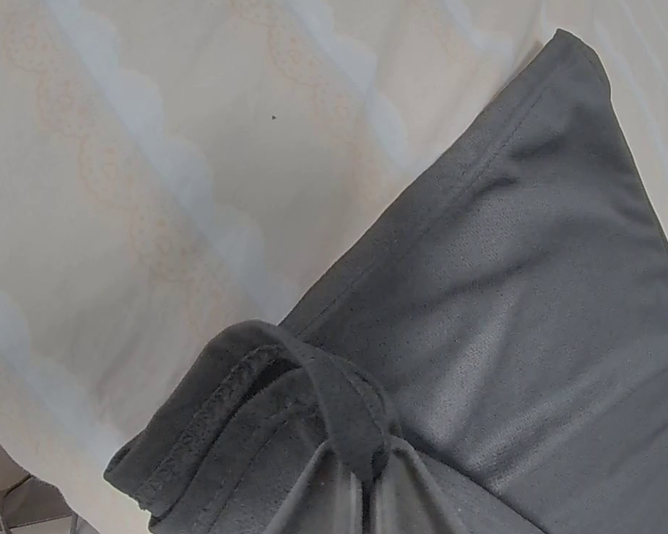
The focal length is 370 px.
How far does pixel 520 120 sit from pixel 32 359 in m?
0.206

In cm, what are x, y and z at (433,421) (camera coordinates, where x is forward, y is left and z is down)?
(14.3, -3.9, 6.3)

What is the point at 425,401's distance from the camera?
141 millimetres

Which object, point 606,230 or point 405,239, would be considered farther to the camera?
point 606,230

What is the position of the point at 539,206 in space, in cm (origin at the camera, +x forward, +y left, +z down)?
(15.7, -9.5, -2.8)

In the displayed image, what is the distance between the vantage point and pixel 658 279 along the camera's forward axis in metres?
0.206

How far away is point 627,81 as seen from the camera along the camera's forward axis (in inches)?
8.39

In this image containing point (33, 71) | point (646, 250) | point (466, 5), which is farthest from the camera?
point (646, 250)

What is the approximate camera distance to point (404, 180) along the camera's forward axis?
0.145 metres

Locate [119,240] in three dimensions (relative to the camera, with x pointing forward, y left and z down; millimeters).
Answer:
(110, 68, -8)

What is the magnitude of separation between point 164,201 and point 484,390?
14.6 cm

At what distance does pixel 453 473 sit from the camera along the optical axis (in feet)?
0.481

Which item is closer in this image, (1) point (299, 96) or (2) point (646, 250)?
(1) point (299, 96)

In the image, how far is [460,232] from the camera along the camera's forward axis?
0.466 feet

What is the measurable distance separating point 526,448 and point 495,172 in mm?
136

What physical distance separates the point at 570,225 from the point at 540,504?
0.513 ft

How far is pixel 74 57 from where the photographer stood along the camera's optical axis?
4.01 inches

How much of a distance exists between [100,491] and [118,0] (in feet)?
0.568

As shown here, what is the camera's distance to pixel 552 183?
160mm

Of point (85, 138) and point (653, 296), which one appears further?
point (653, 296)

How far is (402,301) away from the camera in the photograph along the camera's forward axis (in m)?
0.137

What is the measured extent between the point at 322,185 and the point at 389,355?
0.220 feet

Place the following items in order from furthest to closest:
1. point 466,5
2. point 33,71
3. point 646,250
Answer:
point 646,250 → point 466,5 → point 33,71
